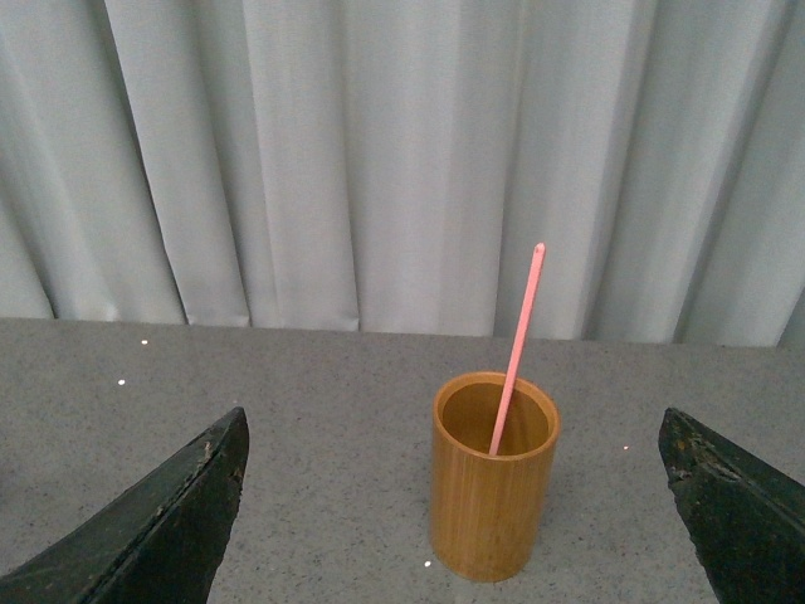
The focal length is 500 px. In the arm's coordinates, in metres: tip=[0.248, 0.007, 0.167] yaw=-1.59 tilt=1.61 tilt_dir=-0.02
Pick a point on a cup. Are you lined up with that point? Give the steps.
Cup: at (487, 497)
Going straight down, the gripper lands: below the image
Error right in the image ≈ 0.039 m
Error up in the image ≈ 0.143 m
Image right, in the arm's axes = (cos(yaw), sin(yaw)) = (cos(-1.59), sin(-1.59)) = (-0.019, -1.000)
Image up, in the arm's axes = (-sin(yaw), cos(yaw)) = (1.000, -0.019)
Move = error right × image right + error up × image up = 0.039 × (-0.019, -1.000) + 0.143 × (1.000, -0.019) = (0.142, -0.042) m
Goal = tip + move = (0.248, 0.007) + (0.142, -0.042) = (0.390, -0.035) m
Distance to move = √(0.142² + (-0.042)²) = 0.148 m
Lined up (within 0.02 m)? 0.148 ≥ 0.02, so no
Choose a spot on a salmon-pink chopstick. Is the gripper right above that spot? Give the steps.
Salmon-pink chopstick: at (537, 257)
Going straight down, the gripper lands: below the image
Error right in the image ≈ 0.081 m
Error up in the image ≈ 0.239 m
Image right, in the arm's axes = (cos(yaw), sin(yaw)) = (cos(-1.59), sin(-1.59)) = (-0.019, -1.000)
Image up, in the arm's axes = (-sin(yaw), cos(yaw)) = (1.000, -0.019)
Move = error right × image right + error up × image up = 0.081 × (-0.019, -1.000) + 0.239 × (1.000, -0.019) = (0.237, -0.086) m
Goal = tip + move = (0.248, 0.007) + (0.237, -0.086) = (0.485, -0.079) m
Distance to move = √(0.237² + (-0.086)²) = 0.252 m
Lined up (within 0.02 m)? 0.252 ≥ 0.02, so no
